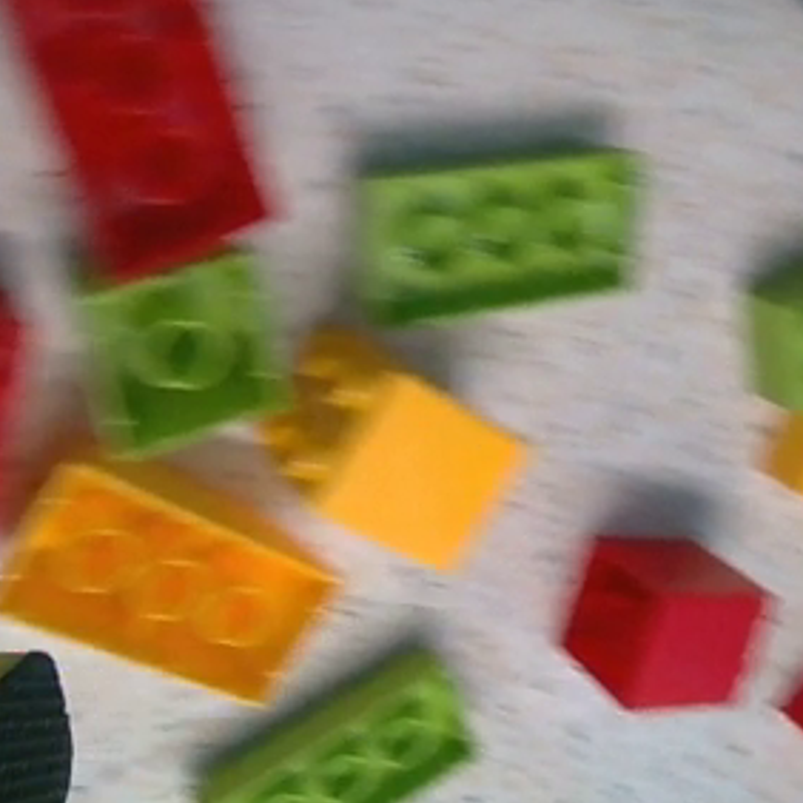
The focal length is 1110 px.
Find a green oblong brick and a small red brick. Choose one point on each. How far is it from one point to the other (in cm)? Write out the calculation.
Green oblong brick: pixel (337, 767), depth ≈ 25.3 cm
Small red brick: pixel (664, 616), depth ≈ 26.1 cm
Offset in the image plane ≈ 8.3 cm
Depth offset = 26.1 − 25.3 = 0.8 cm
Straight-line distance = √(offset in the image plane² + depth offset²) = √(8.3² + 0.8²) = 8.3 cm
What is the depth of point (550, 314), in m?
0.258
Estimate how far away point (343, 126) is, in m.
0.220
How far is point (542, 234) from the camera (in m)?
0.237
